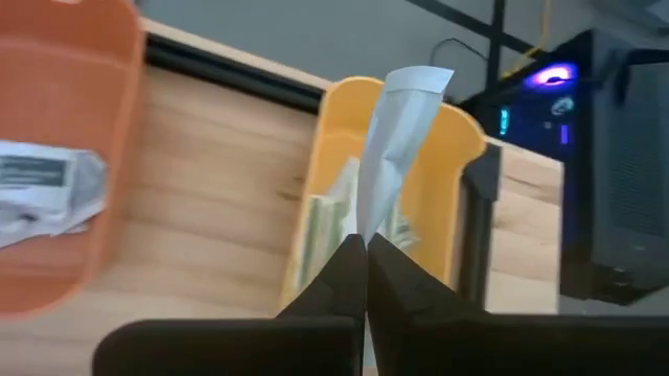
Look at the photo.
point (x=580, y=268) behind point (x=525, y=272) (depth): 282 mm
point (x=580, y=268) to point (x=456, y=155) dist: 538 mm
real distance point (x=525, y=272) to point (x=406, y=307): 371 mm
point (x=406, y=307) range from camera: 62 mm
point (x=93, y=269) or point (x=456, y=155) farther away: point (x=456, y=155)
